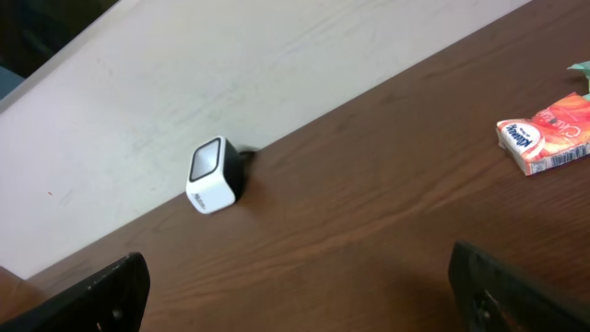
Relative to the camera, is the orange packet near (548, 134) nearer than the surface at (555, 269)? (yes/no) No
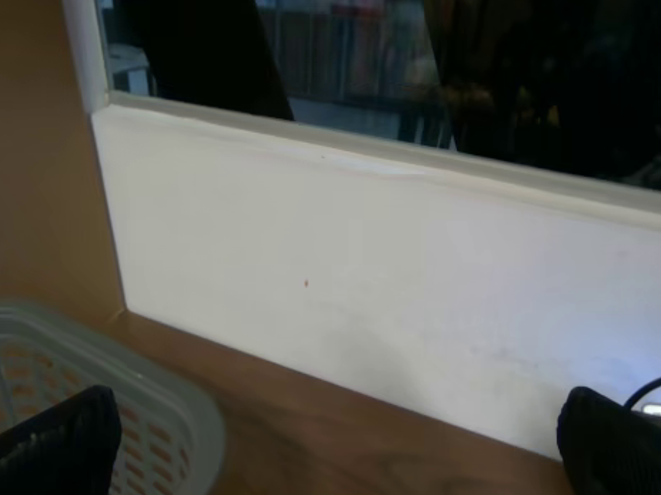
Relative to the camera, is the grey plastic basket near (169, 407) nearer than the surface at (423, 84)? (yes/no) Yes
